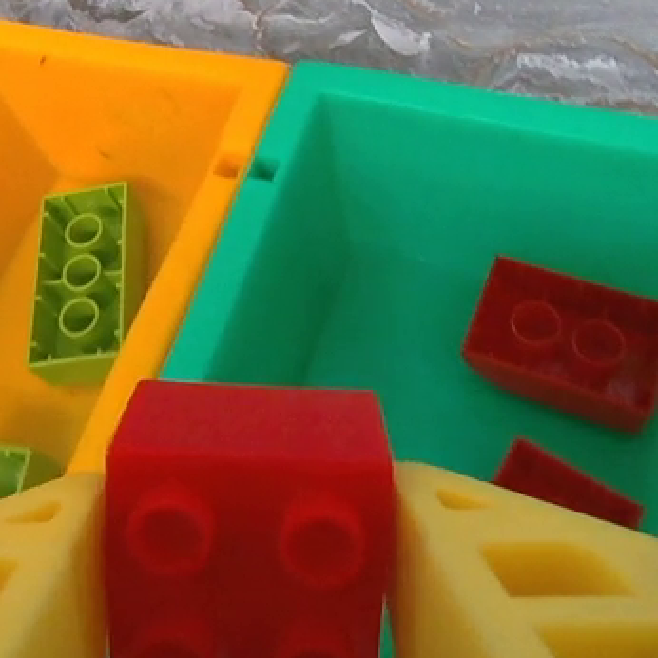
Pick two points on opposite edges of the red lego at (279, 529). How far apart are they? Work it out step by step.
Physical size ≈ 3.2 cm
Endpoints: (105, 529), (394, 529)
Size in pixels = 394 - 105 = 289 px
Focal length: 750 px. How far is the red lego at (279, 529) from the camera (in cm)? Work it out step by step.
Distance = focal length × physical size / size in pixels = 750 × 3.2 / 289 = 8.3 cm
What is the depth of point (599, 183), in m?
0.172
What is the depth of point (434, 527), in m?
0.073
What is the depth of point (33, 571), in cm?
6.6
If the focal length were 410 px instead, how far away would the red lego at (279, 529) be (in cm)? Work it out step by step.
Distance = focal length × physical size / size in pixels = 410 × 3.2 / 289 = 4.5 cm
